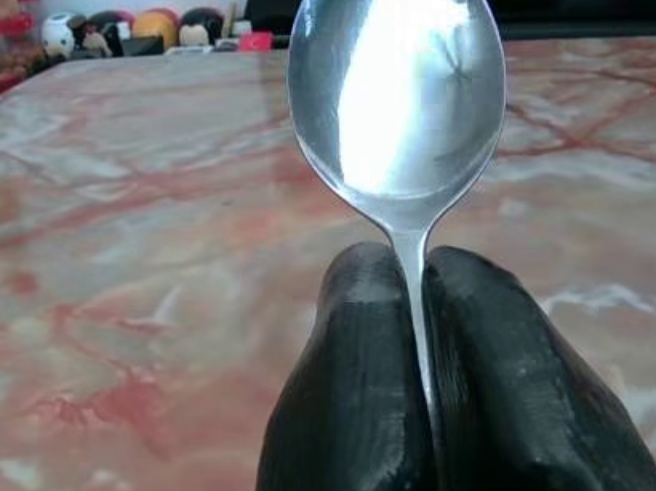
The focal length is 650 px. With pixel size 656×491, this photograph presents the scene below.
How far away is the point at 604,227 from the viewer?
34.8 centimetres

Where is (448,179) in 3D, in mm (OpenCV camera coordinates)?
(21, -12, 112)

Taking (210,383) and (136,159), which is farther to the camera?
(136,159)

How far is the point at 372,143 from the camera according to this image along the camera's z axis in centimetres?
11.5

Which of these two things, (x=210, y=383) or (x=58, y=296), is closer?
(x=210, y=383)

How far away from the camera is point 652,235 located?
336 mm

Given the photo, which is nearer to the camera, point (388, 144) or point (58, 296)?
point (388, 144)

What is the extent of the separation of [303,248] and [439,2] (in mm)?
240

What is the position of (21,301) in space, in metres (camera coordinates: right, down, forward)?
(-0.156, 0.028, 0.330)

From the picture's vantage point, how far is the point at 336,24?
0.118 m

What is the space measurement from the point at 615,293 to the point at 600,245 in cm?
4.5

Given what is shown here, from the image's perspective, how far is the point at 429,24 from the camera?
0.382 ft

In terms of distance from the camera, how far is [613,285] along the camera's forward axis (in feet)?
0.985

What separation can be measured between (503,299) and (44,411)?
0.766 ft

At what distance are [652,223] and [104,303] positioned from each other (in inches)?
11.51

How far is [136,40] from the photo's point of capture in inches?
52.04

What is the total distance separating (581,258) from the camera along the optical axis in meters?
0.322
